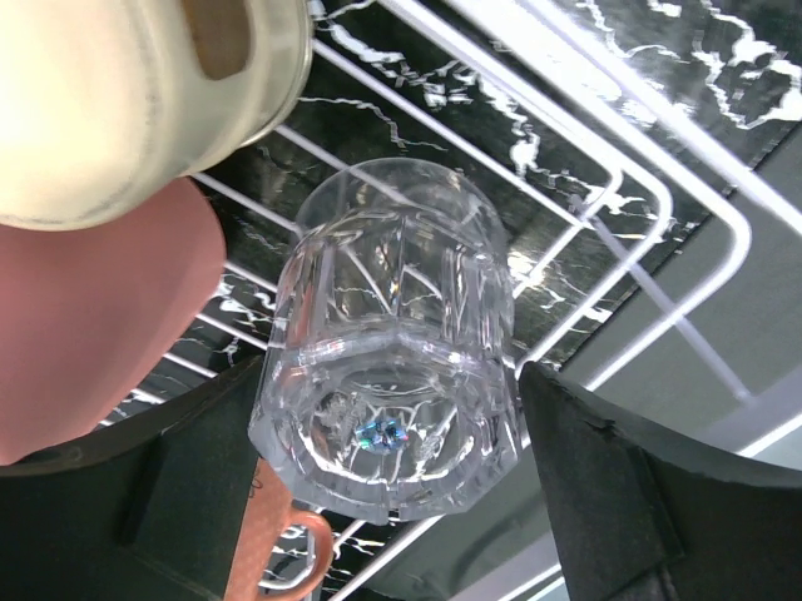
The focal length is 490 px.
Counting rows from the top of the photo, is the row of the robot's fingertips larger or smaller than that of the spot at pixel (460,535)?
smaller
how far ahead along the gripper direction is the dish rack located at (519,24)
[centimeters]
9.8
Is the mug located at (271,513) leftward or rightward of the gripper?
left
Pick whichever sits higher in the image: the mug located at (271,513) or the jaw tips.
the jaw tips
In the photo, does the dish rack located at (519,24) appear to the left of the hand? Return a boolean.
false
